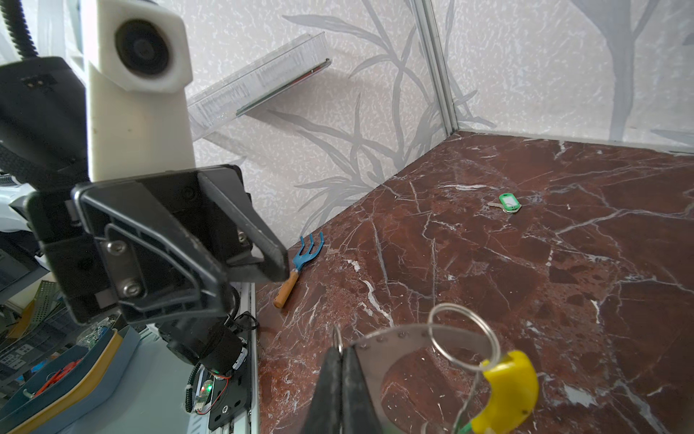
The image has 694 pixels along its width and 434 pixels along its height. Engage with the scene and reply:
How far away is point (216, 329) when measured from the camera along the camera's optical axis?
404 millimetres

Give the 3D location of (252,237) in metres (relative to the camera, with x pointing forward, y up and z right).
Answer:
(0.117, -0.009, -0.041)

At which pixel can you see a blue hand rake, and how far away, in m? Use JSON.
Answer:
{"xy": [301, 260], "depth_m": 0.596}

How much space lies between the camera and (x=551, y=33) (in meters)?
0.45

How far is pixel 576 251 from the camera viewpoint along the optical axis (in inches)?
12.50

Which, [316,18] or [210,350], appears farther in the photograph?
[316,18]

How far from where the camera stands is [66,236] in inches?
4.70

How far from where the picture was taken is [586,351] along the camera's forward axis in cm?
24.3

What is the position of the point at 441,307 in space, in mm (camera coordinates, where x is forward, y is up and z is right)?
(333, -113, 141)

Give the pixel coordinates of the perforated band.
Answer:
(398, 334)

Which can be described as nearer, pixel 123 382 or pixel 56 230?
pixel 56 230

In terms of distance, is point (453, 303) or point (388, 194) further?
point (388, 194)

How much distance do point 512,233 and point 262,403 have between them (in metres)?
0.46

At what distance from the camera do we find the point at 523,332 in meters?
0.28

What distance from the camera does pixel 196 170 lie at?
0.14 meters

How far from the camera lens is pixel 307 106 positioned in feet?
2.13

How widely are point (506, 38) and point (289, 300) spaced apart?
0.69 metres

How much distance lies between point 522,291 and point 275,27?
684 mm

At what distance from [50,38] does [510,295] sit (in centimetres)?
89.1
